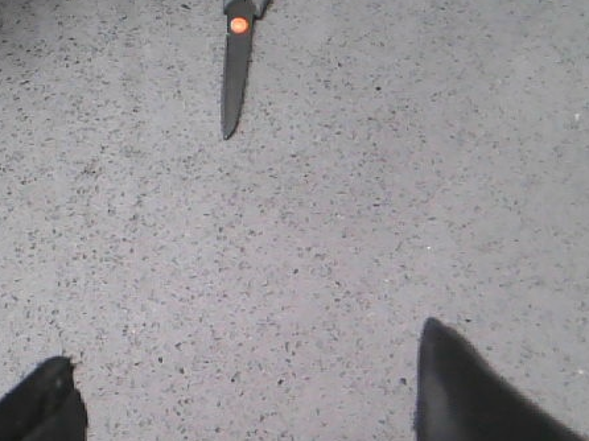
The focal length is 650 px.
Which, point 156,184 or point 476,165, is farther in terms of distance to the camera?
point 476,165

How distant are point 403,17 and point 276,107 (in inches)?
4.53

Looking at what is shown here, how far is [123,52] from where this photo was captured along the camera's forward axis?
36.2 cm

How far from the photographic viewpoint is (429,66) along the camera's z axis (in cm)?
39.2

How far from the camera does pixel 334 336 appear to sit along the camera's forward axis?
0.950 feet

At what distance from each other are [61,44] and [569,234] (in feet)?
0.947

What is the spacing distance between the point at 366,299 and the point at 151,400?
107 mm

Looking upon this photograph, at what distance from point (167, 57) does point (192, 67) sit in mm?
16

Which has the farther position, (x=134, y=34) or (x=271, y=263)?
(x=134, y=34)

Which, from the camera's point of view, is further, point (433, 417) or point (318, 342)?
point (318, 342)

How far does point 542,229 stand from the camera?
33.9 centimetres

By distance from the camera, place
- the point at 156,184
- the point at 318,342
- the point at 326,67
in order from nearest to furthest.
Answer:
the point at 318,342
the point at 156,184
the point at 326,67

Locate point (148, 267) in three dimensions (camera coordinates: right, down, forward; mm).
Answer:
(-67, 21, 293)

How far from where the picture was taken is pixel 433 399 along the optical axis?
0.360 feet

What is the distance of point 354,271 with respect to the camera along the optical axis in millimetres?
309

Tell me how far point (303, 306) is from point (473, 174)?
124 mm

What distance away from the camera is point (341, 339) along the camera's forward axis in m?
0.289

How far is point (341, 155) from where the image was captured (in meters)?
0.346

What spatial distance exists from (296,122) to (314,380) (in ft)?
0.471

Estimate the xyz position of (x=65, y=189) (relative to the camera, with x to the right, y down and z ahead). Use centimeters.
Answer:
(-11.1, -1.5, 30.7)

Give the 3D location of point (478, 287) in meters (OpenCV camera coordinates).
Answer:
(0.086, 0.031, 0.315)

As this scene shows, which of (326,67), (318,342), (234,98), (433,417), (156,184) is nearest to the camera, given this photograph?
(433,417)

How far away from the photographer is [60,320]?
273mm
